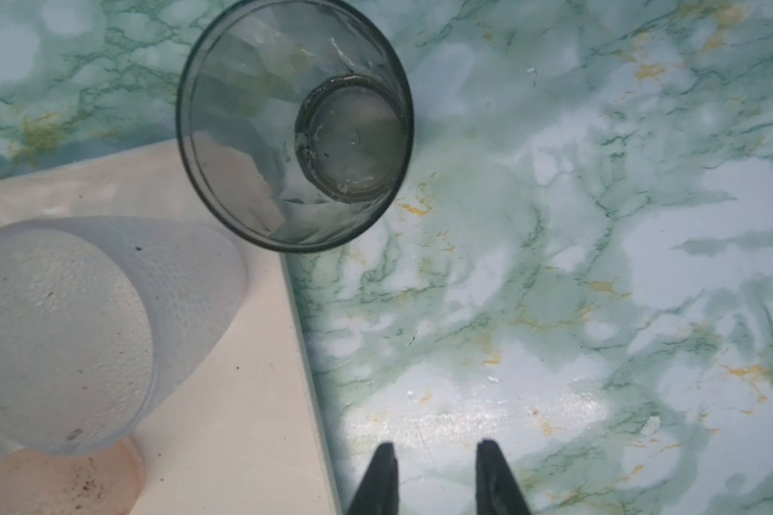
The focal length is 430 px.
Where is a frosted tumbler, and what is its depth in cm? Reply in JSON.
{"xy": [53, 365], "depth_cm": 16.4}
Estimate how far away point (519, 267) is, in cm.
20.7
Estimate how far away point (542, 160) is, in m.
0.201
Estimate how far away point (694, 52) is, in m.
0.192
